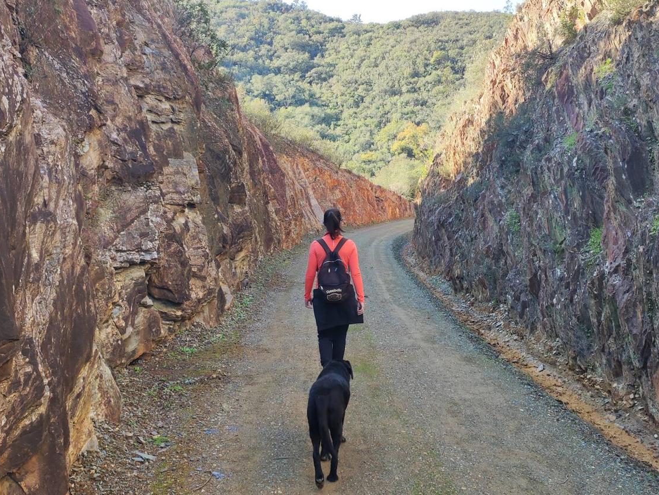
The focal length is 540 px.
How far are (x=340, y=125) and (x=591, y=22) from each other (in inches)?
2391

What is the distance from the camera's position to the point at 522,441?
5711 millimetres

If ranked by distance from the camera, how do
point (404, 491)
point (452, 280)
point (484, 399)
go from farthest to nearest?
point (452, 280) → point (484, 399) → point (404, 491)

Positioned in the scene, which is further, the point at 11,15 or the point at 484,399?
the point at 484,399

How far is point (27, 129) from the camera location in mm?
4428

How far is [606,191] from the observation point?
25.9 feet

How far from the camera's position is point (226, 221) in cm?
1292

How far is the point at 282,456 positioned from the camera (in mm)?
5159

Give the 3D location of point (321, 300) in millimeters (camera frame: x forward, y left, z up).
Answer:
(5552, 82, -552)

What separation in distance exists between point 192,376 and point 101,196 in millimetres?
3011

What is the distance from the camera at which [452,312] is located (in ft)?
42.1

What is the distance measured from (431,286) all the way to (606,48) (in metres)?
9.01

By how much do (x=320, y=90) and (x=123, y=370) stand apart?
75523 mm

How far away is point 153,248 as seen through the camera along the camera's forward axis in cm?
848

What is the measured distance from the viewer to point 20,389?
3.62m

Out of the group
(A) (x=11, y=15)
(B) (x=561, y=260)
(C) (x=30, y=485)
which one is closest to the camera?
(C) (x=30, y=485)

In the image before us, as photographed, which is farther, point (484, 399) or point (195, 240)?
point (195, 240)

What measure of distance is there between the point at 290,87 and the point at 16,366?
76.4 metres

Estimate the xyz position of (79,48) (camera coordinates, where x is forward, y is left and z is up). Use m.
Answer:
(8.30, 3.85, 3.07)

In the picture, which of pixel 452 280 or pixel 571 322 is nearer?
pixel 571 322

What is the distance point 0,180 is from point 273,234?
1783cm

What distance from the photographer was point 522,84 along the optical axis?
1351cm

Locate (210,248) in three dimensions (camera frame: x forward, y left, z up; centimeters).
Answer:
(1133, 250, -2)
